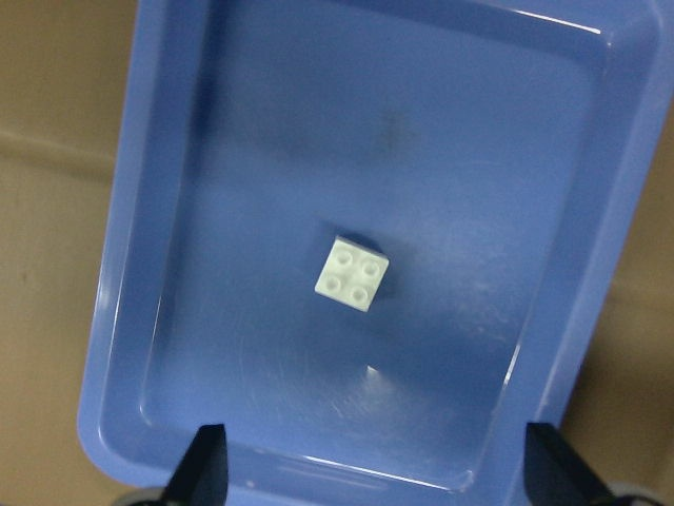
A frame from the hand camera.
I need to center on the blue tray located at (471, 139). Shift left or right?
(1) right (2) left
(1)
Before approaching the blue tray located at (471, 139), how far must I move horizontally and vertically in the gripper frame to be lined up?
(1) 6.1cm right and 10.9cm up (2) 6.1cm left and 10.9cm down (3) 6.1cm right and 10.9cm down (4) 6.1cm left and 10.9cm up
(1)
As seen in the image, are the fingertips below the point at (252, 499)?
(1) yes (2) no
(2)
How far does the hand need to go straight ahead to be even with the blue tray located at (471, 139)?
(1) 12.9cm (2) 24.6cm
(1)
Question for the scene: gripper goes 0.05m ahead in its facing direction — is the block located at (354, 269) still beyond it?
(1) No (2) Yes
(2)
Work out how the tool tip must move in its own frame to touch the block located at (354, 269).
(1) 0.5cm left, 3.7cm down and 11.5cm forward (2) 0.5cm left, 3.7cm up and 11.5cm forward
(2)
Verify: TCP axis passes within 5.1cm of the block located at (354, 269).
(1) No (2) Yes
(2)
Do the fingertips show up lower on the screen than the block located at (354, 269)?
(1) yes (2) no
(1)
